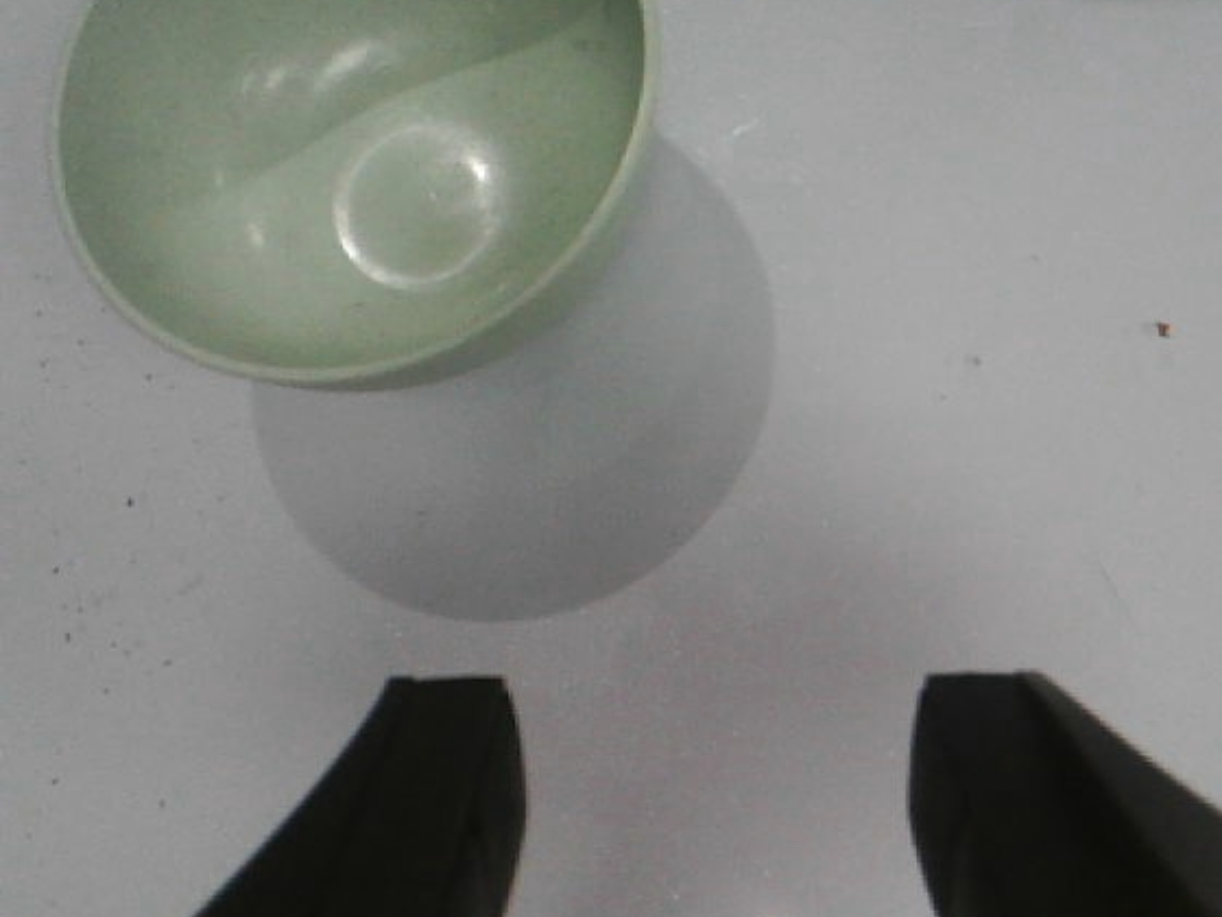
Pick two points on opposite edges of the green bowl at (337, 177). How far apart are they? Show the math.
Real span ≈ 13.1 cm
Opposite edges: (57, 177), (633, 177)
Span in the image = 633 - 57 = 576 px
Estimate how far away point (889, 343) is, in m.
0.27
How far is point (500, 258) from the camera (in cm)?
28.9
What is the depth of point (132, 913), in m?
0.26
